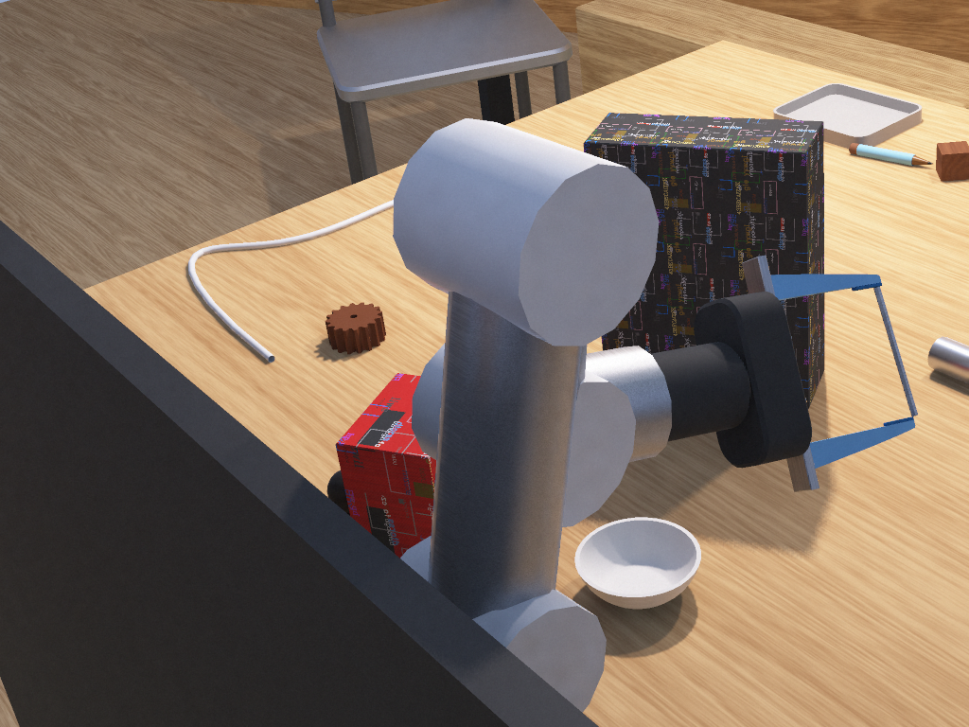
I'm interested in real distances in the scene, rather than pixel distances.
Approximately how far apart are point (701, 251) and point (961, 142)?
48.4cm

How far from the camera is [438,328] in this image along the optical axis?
1315 millimetres

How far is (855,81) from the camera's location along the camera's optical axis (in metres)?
1.691

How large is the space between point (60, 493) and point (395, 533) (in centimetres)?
23.9

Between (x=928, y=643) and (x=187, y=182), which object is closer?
(x=928, y=643)

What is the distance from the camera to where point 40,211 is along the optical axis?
3524 mm

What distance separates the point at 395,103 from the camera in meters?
3.854

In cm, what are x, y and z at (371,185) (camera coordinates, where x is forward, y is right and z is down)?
(160.7, -12.3, -19.4)

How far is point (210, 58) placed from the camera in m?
4.365

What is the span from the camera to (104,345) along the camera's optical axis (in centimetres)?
68.6

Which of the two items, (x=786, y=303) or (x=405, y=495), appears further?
(x=786, y=303)

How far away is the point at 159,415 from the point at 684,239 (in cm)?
56.0

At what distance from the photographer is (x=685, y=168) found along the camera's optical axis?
1.070 m

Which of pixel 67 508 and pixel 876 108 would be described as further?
pixel 876 108

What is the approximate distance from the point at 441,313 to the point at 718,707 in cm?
55.3

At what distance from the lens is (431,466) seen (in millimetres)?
981

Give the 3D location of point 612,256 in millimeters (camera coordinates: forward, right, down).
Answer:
(603, 52, -44)
